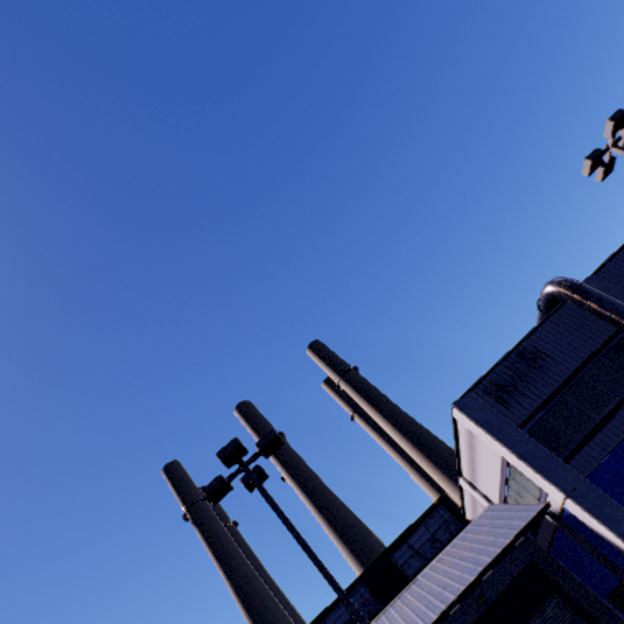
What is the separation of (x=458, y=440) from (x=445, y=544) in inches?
297

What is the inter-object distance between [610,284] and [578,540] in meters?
10.8

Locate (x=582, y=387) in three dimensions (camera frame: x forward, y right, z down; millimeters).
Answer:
(21646, 10556, 2977)

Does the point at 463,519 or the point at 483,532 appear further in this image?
the point at 463,519

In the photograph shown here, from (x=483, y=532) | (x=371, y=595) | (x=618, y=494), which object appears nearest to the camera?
(x=618, y=494)

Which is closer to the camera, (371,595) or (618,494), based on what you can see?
(618,494)

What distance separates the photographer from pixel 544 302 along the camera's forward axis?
24.6 metres

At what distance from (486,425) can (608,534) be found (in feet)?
16.7

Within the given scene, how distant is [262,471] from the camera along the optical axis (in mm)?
14679

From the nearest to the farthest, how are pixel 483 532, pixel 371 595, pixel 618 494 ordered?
1. pixel 618 494
2. pixel 483 532
3. pixel 371 595

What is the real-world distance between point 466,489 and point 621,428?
11.1m

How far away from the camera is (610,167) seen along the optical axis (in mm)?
18508

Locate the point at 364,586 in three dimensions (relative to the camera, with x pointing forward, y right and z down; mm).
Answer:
(28481, 2703, 14582)

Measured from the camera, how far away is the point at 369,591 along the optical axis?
2823 centimetres

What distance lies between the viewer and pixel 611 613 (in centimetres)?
2292

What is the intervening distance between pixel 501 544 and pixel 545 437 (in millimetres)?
4344

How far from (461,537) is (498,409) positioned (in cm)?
758

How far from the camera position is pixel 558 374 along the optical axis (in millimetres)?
22058

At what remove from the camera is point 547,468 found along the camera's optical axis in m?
19.8

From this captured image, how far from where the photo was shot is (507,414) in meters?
21.6

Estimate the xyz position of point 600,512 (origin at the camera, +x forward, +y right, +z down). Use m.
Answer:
(18.59, 9.61, 6.75)

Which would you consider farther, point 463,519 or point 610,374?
point 463,519

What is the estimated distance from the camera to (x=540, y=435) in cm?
2090
